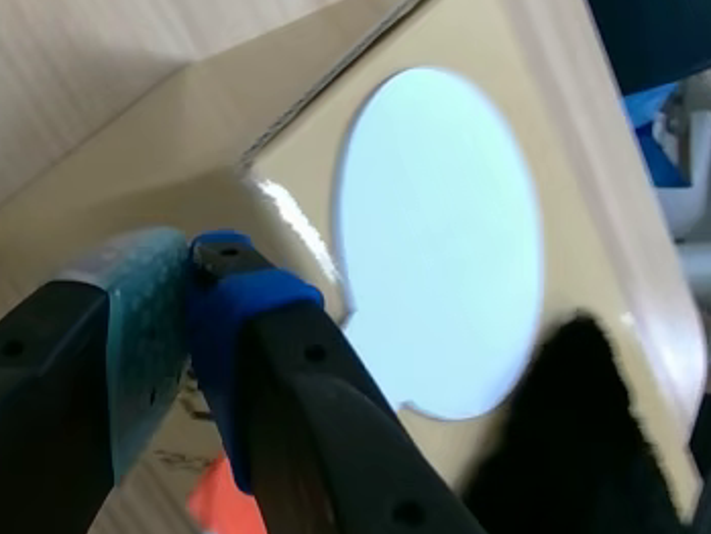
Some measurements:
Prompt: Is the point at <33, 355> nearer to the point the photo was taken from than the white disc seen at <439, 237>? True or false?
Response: True

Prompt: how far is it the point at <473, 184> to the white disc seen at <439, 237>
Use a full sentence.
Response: The direct distance between the point at <473, 184> and the white disc seen at <439, 237> works out to 0.018 m.

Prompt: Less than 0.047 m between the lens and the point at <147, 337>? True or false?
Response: False

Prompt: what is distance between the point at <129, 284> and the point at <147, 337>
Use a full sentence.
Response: The direct distance between the point at <129, 284> and the point at <147, 337> works out to 0.009 m.

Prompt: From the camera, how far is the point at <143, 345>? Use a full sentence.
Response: The point at <143, 345> sits 0.108 m from the camera.

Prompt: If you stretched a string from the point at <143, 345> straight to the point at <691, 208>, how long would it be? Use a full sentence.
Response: The point at <691, 208> lies at a distance from the point at <143, 345> of about 2.589 m.

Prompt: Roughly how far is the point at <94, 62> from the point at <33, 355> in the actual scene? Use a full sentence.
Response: Between the point at <94, 62> and the point at <33, 355>, the distance is 0.162 m.

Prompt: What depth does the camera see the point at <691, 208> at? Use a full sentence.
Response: In this image, the depth of the point at <691, 208> is roughly 2.480 m.

